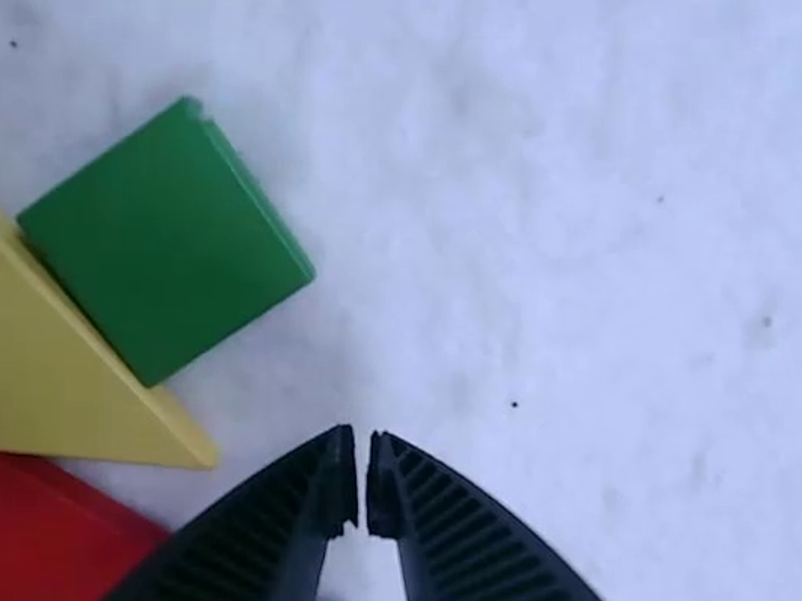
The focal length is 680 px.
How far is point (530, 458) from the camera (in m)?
0.136
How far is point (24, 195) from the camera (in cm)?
11.9
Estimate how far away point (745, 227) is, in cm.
12.7
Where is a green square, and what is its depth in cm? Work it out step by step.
Pixel: (166, 240)
Opposite edges: (101, 155), (229, 335)
Size in the image = √((229 − 101)² + (335 − 155)²) = 221 px
Real size ≈ 3.5 cm
Distance from the camera = focal length × real size / size in the image = 680 × 3.5 / 221 = 10.8 cm
